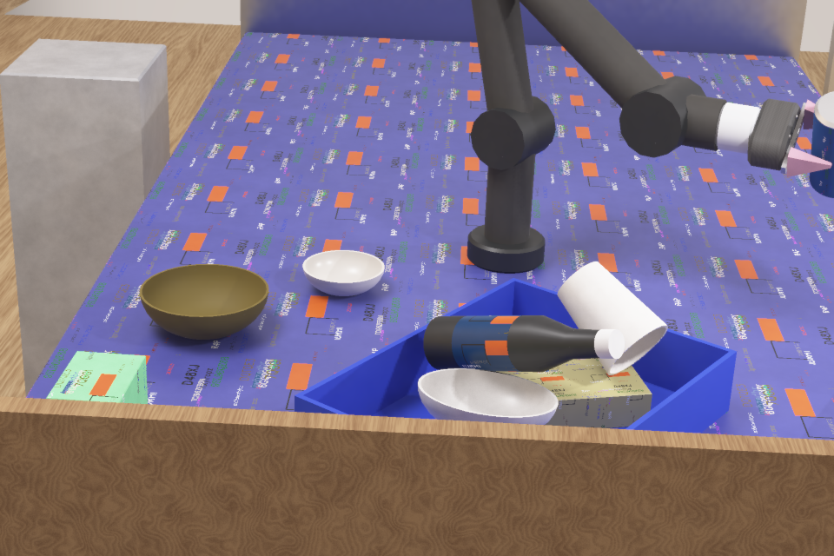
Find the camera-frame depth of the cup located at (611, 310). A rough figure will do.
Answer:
Approximately 1.6 metres
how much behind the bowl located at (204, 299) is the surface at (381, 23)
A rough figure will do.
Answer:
Approximately 1.2 metres
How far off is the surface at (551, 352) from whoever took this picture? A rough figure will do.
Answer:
Approximately 1.5 metres
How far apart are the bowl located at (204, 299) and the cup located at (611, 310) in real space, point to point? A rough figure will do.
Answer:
Approximately 0.5 metres
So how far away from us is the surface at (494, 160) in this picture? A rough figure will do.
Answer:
Approximately 1.9 metres
